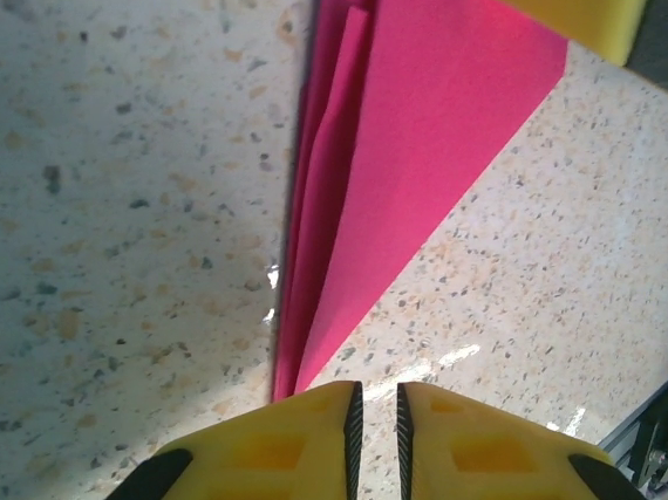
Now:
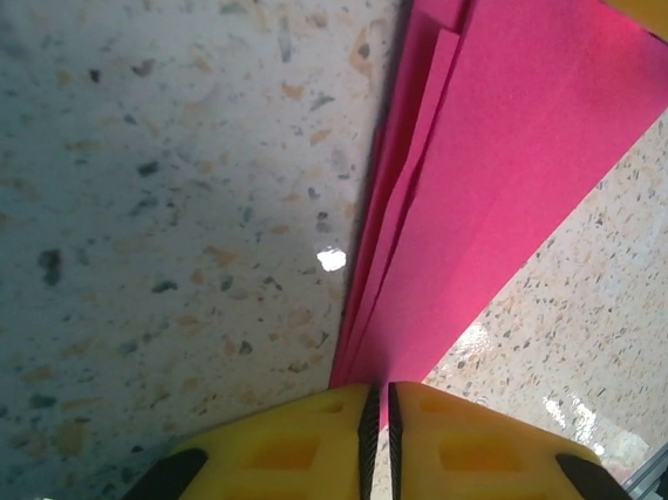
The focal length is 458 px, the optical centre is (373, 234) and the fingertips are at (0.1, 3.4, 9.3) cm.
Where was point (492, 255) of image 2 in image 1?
[418, 204]
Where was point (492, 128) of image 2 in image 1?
[404, 93]
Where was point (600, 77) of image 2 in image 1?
[491, 55]
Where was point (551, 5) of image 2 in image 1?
out of view
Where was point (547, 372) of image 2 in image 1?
[489, 322]
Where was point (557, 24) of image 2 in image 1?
[450, 8]
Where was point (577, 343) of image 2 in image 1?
[515, 297]
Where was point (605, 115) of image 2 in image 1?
[499, 86]
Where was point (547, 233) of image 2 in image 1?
[466, 187]
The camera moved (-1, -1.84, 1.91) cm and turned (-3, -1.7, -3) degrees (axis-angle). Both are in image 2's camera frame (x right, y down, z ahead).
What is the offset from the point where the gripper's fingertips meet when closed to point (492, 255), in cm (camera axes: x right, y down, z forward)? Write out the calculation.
Same point in image 1: (418, 204)
Lens distortion: small
Without the rotation = (418, 204) rotated by (3, 1.7, 3) degrees = (434, 182)
Shift in y = 182 − 255 = -73 px
Pixels from centre = 182 − 234 = -52 px
Depth = (focal length × move down − pixels from centre × move ahead) / shift = (458 × (-1.84) − (-52) × 1.91) / (-73) = (-842.72 − (-99.32)) / (-73) = -743.4 / (-73) = 10.2 cm
Right of the camera = (x − centre x) × depth / focal length = (492 − 373) × 10.2 / 458 = 2.7 cm
Down from the camera = (y − centre y) × depth / focal length = (255 − 234) × 10.2 / 458 = 0.5 cm
Offset = (right, down, depth) − fingertips = (2.7, 0.5, 10.2) − (0.1, 3.4, 9.3) = (2.6, -2.9, 0.9) cm
Between the fingers? no
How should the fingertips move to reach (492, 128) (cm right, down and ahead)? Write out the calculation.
Same point in image 1: (404, 93)
Lens distortion: small
Without the rotation = (404, 93) rotated by (3, 1.7, 3) degrees = (426, 68)
Shift in x = 426 − 492 = -66 px
Pixels from centre = 426 − 373 = 53 px
Depth = (focal length × move right − pixels from centre × move ahead) / shift = (458 × (-1) − 53 × 1.91) / (-66) = (-458 − 101.23) / (-66) = -559.23 / (-66) = 8.5 cm
Right of the camera = (x − centre x) × depth / focal length = (492 − 373) × 8.5 / 458 = 2.2 cm
Down from the camera = (y − centre y) × depth / focal length = (128 − 234) × 8.5 / 458 = -2.0 cm
Offset = (right, down, depth) − fingertips = (2.2, -2.0, 8.5) − (0.1, 3.4, 9.3) = (2.1, -5.4, -0.8) cm
Between the fingers? no
